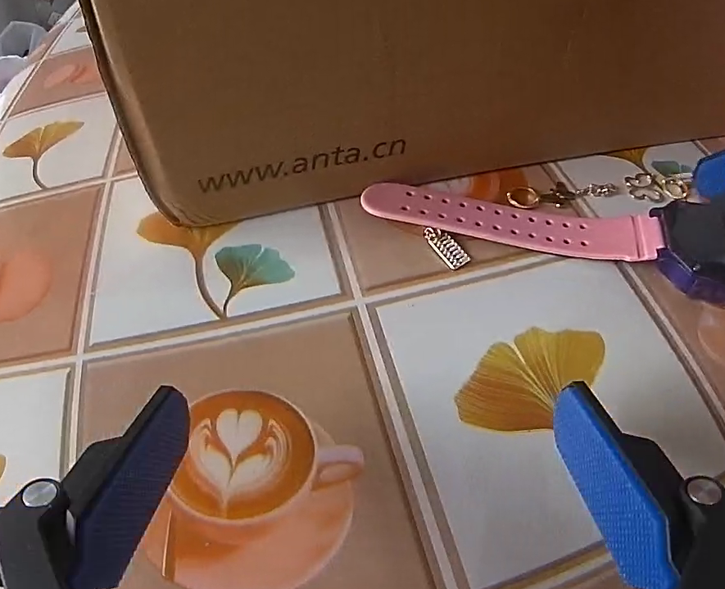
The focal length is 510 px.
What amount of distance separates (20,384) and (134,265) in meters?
0.063

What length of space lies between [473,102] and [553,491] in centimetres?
13.3

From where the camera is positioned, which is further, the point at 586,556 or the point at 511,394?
the point at 511,394

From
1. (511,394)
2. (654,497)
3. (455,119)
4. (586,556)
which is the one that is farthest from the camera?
(455,119)

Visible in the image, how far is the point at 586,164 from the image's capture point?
202 mm

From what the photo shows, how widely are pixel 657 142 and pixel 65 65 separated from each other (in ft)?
1.298

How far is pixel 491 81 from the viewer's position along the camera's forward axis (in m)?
0.164

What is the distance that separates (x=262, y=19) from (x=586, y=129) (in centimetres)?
14.2

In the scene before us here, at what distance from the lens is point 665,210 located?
0.508 ft

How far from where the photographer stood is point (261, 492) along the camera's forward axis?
0.124 m

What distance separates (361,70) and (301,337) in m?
0.087

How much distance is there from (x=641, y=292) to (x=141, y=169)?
7.08 inches

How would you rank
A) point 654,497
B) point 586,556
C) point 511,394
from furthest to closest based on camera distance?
point 511,394, point 586,556, point 654,497

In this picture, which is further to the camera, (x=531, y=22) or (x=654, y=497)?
(x=531, y=22)

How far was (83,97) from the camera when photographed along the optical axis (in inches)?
10.44

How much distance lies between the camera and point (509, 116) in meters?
0.179

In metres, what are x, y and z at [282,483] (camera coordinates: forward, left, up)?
(0.126, 0.021, -0.050)

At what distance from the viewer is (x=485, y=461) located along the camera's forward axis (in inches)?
4.98

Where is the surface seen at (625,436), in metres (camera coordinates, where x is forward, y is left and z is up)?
(0.086, -0.051, -0.029)

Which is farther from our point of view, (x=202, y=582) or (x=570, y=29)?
(x=570, y=29)

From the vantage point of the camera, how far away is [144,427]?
0.093 metres

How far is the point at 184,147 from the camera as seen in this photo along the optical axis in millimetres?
156

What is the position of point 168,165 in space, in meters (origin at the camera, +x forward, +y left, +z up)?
(0.160, 0.067, 0.043)
